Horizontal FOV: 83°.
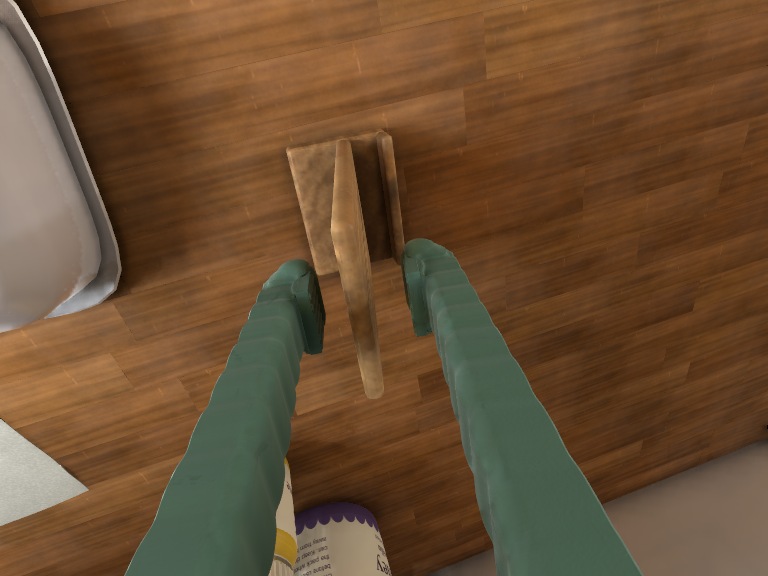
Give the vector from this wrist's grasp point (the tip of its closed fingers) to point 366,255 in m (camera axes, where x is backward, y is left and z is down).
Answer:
(-0.041, 0.000, -0.021)

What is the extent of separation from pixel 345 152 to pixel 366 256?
0.065 meters

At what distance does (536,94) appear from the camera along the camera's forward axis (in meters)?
0.336

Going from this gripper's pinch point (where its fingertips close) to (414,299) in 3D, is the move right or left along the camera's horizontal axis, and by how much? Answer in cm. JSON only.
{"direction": "right", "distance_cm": 2.5}

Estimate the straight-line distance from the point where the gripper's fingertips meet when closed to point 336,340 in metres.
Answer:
0.173

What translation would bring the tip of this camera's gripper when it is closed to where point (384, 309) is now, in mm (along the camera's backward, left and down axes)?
(-162, -12, 19)

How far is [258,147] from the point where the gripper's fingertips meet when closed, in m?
0.140

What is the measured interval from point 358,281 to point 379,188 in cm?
15.3

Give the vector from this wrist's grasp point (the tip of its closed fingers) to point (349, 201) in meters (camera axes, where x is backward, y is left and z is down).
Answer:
(0.036, 0.004, -0.039)

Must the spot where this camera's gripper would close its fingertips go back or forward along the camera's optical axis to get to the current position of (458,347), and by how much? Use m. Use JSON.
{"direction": "back", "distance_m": 0.103}

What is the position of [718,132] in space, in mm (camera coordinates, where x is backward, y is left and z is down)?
(-399, -305, -142)

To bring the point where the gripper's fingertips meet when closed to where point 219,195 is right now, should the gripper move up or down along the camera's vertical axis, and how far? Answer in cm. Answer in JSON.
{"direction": "up", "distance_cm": 6.6}

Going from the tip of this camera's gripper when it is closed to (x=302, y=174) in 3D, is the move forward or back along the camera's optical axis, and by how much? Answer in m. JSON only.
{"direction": "forward", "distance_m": 0.071}

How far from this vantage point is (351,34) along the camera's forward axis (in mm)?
283

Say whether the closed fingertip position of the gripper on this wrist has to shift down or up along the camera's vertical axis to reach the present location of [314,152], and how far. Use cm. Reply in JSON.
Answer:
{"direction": "up", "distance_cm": 9.3}

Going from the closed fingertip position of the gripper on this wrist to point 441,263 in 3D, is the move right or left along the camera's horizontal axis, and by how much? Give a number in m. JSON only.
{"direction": "right", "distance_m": 0.039}

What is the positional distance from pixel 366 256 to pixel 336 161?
59 millimetres

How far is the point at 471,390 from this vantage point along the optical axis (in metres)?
0.110

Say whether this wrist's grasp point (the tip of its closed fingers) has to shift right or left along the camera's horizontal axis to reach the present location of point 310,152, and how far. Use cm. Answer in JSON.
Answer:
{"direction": "left", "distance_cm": 3.9}

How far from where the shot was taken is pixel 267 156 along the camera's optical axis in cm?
30.6
